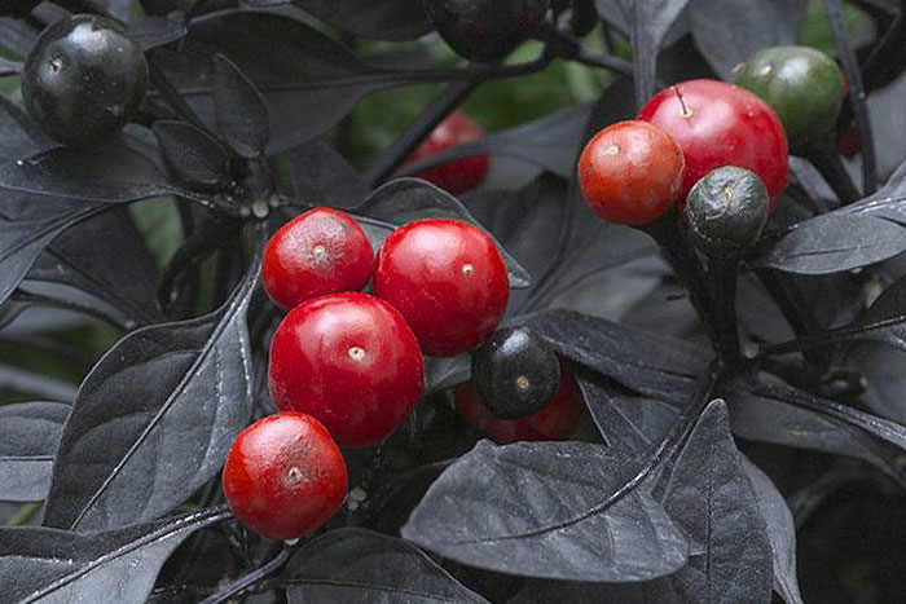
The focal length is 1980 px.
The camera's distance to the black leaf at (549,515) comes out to 19.3 cm.
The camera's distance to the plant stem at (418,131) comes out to 28.9 cm.
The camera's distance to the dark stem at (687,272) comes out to 22.5 cm.
